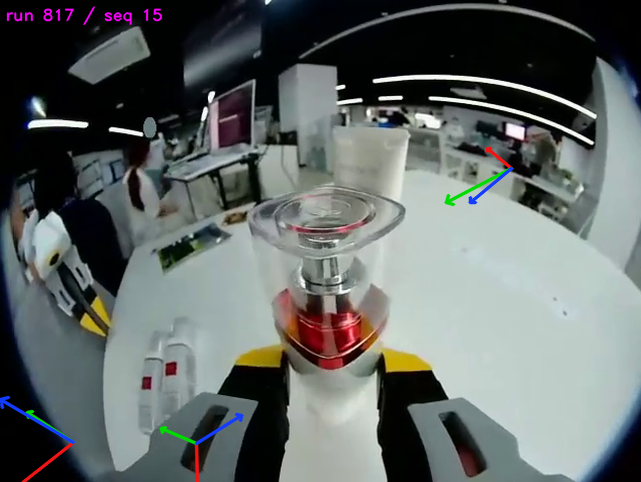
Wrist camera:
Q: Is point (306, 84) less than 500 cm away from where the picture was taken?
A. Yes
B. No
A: A
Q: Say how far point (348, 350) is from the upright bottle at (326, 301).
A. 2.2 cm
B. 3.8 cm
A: A
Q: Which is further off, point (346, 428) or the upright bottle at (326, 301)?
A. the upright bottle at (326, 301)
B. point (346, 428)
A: B
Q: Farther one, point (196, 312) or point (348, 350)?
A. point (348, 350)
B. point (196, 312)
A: B
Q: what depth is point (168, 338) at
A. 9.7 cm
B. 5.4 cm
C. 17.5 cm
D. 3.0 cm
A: C
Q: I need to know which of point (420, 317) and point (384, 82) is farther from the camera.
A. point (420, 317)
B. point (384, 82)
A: B
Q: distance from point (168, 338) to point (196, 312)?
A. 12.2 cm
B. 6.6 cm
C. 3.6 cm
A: B
